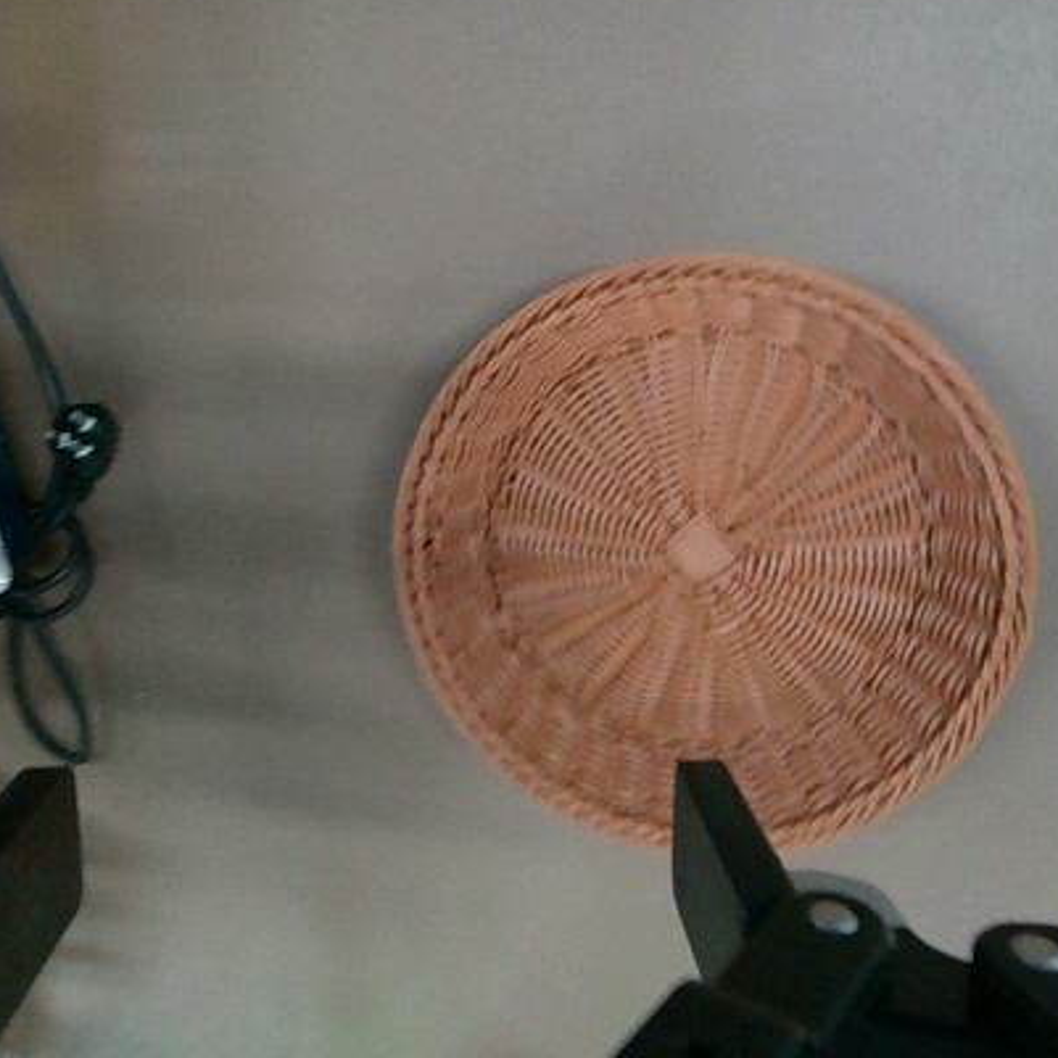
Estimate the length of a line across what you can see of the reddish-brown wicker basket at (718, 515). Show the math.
Physical size ≈ 28.9 cm
Edge pixels: (397, 551), (1035, 551)
Apparent size = 1035 - 397 = 638 px
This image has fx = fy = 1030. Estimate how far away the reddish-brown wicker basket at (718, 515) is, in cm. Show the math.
Distance = focal length · physical size / apparent size = 1030 · 28.9 / 638 = 46.7 cm
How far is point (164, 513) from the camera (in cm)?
58.4
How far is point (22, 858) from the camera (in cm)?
12.4
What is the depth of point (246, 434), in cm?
56.3
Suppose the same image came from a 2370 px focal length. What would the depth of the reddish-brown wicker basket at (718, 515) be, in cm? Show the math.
Distance = focal length · physical size / apparent size = 2370 · 28.9 / 638 = 107.4 cm
